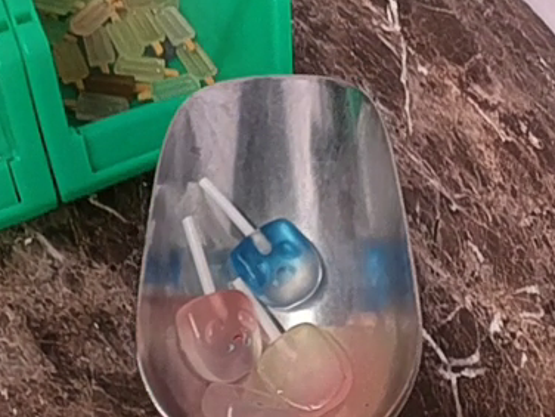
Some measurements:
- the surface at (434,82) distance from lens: 34.8 cm
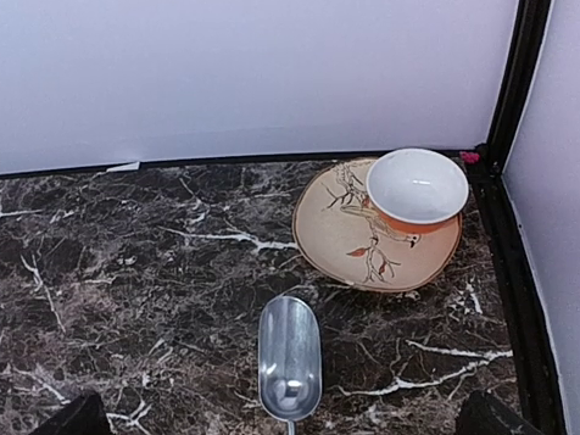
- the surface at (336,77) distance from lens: 52.1 cm
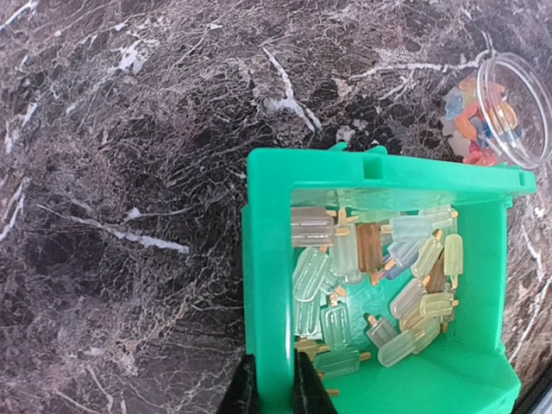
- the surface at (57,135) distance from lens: 16.8 cm
